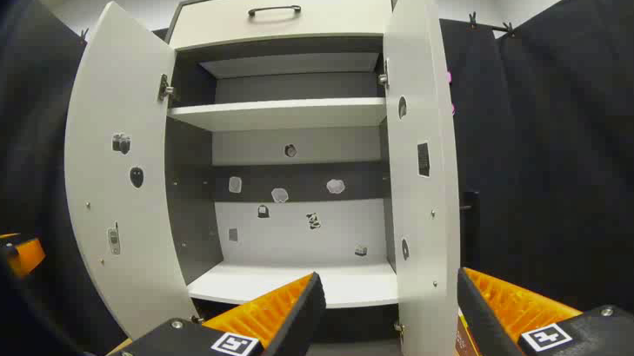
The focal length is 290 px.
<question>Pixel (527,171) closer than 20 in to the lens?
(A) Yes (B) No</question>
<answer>(B) No</answer>
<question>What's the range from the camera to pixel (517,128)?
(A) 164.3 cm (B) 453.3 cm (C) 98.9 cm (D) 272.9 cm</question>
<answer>(C) 98.9 cm</answer>
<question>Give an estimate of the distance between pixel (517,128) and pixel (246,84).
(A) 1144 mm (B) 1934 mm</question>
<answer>(A) 1144 mm</answer>
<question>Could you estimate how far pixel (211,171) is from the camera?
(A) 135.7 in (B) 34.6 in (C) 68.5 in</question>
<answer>(B) 34.6 in</answer>
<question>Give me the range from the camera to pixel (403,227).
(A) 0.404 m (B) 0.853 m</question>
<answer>(A) 0.404 m</answer>
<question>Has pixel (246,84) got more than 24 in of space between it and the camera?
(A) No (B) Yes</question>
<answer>(B) Yes</answer>
